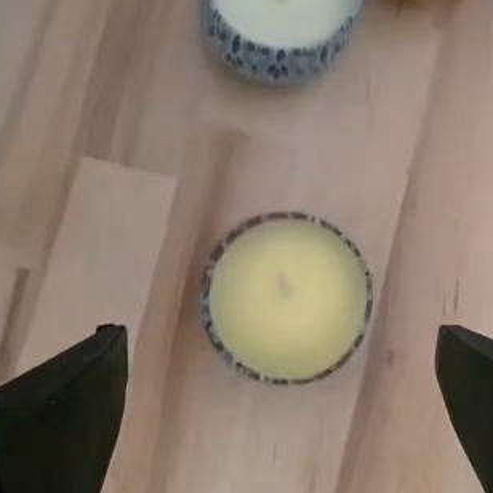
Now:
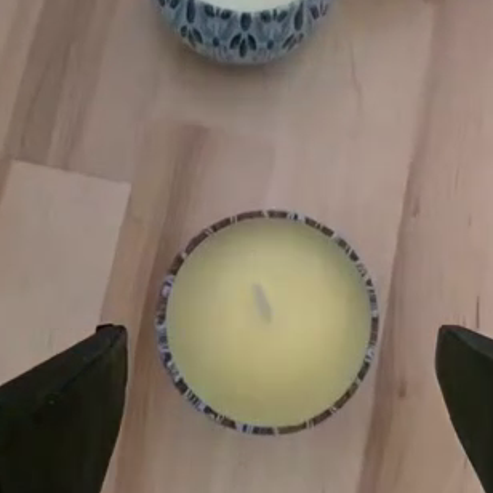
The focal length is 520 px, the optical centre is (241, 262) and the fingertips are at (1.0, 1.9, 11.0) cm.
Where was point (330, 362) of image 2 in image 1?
[332, 334]
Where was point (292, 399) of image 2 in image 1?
[302, 359]
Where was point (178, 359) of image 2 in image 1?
[217, 326]
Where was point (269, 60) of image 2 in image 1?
[298, 81]
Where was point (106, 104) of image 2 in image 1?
[159, 109]
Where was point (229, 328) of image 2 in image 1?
[256, 306]
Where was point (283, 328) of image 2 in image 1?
[298, 307]
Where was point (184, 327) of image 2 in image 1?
[223, 303]
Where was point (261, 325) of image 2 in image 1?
[281, 304]
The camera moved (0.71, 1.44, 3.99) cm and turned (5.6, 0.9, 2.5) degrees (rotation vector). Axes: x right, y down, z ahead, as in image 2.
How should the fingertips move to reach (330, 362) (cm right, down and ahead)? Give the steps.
In image 1: (332, 334)
Lens distortion: small
Without the rotation = (332, 334) rotated by (-5.6, -0.9, -2.5) degrees = (329, 382)
Parallax in y = 382 - 362 = 20 px
Pixels from centre = 382 - 262 = 120 px
Depth = (focal length * move down - pixels from centre * move ahead) / parallax = (520 * 1.44 - 120 * 3.99) / 20 = (748.8 - 478.8) / 20 = 270 / 20 = 13.5 cm
Right of the camera = (x - centre x) * depth / focal length = (330 - 241) * 13.5 / 520 = 2.3 cm
Down from the camera = (y - centre y) * depth / focal length = (362 - 262) * 13.5 / 520 = 2.6 cm
From the fingertips = (right, down, depth) - fingertips = (2.3, 2.6, 13.5) - (1.0, 1.9, 11.0) = (1.3, 0.7, 2.5) cm
Between the fingers? no
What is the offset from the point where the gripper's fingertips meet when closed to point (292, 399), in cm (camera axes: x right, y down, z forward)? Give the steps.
In image 1: (302, 359)
Lens distortion: small
Without the rotation = (302, 359) rotated by (-5.6, -0.9, -2.5) degrees = (300, 410)
Parallax in y = 410 - 399 = 11 px
Pixels from centre = 410 - 262 = 148 px
Depth = (focal length * move down - pixels from centre * move ahead) / parallax = (520 * 1.44 - 148 * 3.99) / 11 = (748.8 - 590.52) / 11 = 158.28 / 11 = 14.4 cm
Right of the camera = (x - centre x) * depth / focal length = (292 - 241) * 14.4 / 520 = 1.4 cm
Down from the camera = (y - centre y) * depth / focal length = (399 - 262) * 14.4 / 520 = 3.8 cm
From the fingertips = (right, down, depth) - fingertips = (1.4, 3.8, 14.4) - (1.0, 1.9, 11.0) = (0.4, 1.9, 3.4) cm
Between the fingers? no
